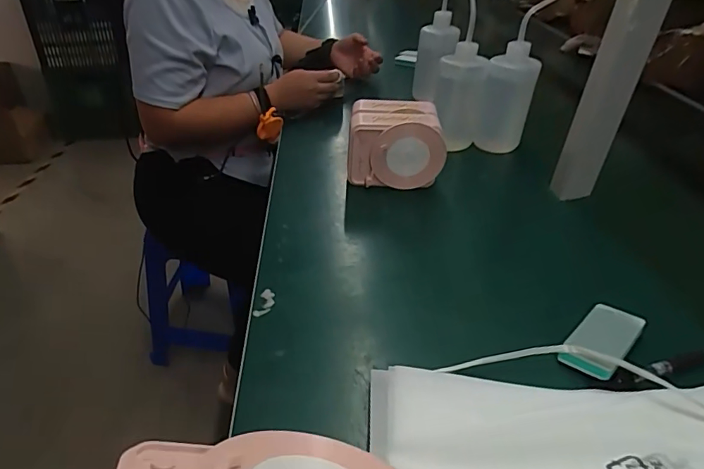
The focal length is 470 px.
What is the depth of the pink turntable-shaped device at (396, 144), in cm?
69.2
